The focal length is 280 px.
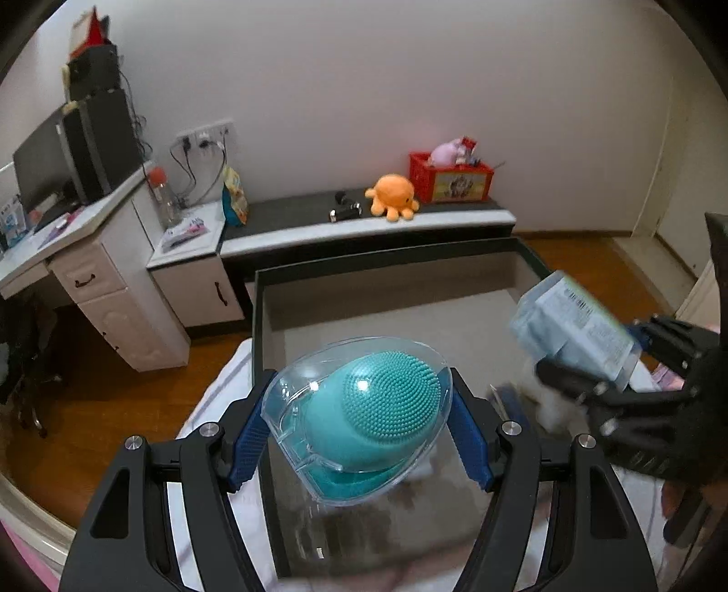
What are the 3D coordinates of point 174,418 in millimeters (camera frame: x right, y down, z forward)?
(-709, 459, 852)

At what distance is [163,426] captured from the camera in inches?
32.26

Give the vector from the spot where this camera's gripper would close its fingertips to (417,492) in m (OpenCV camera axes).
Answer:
(0.042, 0.098, 0.028)

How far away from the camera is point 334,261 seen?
245mm

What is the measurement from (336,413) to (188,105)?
121.2 cm

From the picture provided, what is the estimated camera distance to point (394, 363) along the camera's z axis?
0.10 meters

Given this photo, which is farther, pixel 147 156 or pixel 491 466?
pixel 147 156

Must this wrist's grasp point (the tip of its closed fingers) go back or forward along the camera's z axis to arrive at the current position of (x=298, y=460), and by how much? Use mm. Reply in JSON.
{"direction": "back", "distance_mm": 43}

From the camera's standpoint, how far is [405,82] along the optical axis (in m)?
0.87

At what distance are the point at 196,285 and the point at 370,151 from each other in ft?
2.89

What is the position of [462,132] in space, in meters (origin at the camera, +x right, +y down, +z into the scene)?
(0.484, -0.775, 1.065)

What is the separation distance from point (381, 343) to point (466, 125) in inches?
52.12

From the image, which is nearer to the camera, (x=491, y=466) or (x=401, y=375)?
(x=491, y=466)

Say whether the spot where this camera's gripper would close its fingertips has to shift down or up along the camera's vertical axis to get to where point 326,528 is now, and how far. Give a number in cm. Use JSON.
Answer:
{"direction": "down", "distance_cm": 11.2}

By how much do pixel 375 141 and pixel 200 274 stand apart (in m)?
0.87

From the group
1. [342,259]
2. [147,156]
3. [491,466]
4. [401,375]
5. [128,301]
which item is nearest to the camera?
[491,466]

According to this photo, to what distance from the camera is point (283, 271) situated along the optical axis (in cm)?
23.6

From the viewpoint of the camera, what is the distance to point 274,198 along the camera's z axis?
1.13 metres

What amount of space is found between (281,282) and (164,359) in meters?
1.05

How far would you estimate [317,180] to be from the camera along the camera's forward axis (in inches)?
44.30

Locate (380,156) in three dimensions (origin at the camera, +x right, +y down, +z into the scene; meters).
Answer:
(0.101, -0.620, 1.101)

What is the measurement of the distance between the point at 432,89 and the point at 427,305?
43.79 inches

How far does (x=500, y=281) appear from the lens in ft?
0.95

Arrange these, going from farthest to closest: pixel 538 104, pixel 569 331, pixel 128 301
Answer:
pixel 538 104 > pixel 128 301 > pixel 569 331

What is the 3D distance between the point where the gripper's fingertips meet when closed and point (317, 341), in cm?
12.3

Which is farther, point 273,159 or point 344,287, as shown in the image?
point 273,159

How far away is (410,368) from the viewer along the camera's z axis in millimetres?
96
